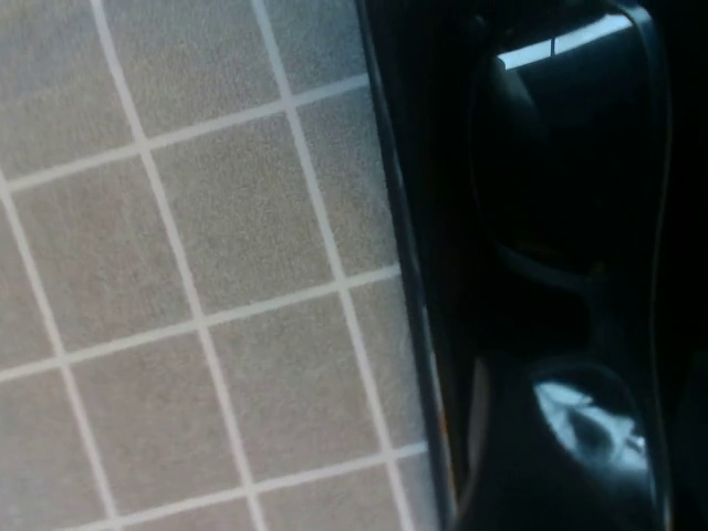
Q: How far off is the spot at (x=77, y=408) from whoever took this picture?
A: 18.4 cm
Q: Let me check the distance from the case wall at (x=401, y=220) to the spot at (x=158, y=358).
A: 7.5 cm
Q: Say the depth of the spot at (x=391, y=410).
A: 18.0 cm
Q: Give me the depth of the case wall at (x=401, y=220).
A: 16.9 cm
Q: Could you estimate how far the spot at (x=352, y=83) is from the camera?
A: 16.8 cm
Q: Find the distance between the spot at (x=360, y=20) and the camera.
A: 16.5 cm
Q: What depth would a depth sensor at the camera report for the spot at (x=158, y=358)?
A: 18.1 cm
